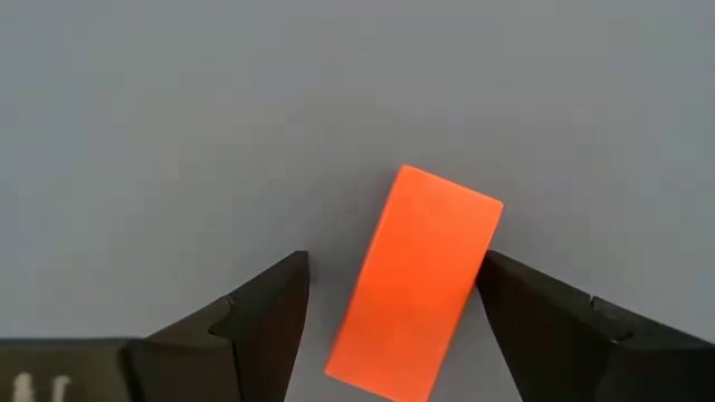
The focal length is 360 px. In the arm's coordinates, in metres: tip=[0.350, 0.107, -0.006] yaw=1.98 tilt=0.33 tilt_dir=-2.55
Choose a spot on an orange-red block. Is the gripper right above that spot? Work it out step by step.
Orange-red block: pixel (416, 283)
Spot straight below the gripper: (394, 263)
Gap right in the image ≈ 0.005 m
Gap up in the image ≈ -0.001 m
Image right, in the arm's axes = (cos(yaw), sin(yaw)) = (cos(1.98), sin(1.98)) = (-0.398, 0.917)
Image up, in the arm's axes = (-sin(yaw), cos(yaw)) = (-0.917, -0.398)
Move = gap right · image right + gap up · image up = 0.005 · (-0.398, 0.917) + (-0.001) · (-0.917, -0.398) = (-0.001, 0.005) m
New position = tip + move = (0.350, 0.107) + (-0.001, 0.005) = (0.349, 0.112) m
Length of the move = √((-0.001)² + 0.005²) = 0.005 m
Lined up (within 0.02 m)? 0.005 < 0.02, so yes
